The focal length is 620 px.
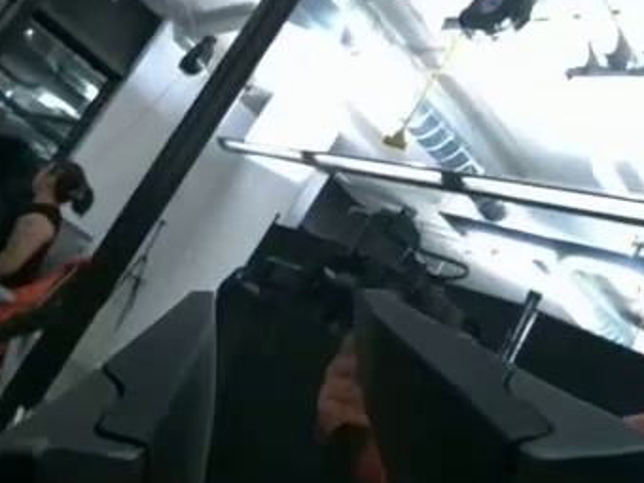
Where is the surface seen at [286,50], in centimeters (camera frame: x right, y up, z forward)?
(-23.6, 124.3, 395.0)

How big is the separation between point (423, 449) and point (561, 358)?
228.3 centimetres

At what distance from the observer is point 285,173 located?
439.6cm

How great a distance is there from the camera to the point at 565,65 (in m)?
2.980

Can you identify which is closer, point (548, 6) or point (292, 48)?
point (548, 6)

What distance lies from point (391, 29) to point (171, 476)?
12.124 feet

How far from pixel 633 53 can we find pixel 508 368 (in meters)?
2.908

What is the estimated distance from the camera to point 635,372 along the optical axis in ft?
7.450

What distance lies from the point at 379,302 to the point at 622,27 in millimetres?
2809

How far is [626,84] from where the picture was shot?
279.1cm

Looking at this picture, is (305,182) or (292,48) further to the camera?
(305,182)

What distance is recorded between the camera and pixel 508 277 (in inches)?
175.34

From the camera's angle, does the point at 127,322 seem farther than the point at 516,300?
Yes

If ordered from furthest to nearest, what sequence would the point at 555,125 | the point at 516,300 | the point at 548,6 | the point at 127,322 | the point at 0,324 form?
the point at 127,322 > the point at 555,125 > the point at 548,6 > the point at 516,300 > the point at 0,324

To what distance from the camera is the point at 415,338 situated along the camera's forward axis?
0.287 feet

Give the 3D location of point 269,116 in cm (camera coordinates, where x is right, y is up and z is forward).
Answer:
(-36.3, 84.7, 413.0)

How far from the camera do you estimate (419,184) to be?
3.535 metres

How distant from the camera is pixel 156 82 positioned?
4.512 meters

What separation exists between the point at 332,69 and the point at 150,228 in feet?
10.884

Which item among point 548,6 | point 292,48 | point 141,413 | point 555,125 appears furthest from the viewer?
point 292,48

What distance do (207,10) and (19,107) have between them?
5.074ft

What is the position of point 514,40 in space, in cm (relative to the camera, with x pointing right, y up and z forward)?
(90.7, 96.6, 305.9)

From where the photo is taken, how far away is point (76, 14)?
4319 millimetres
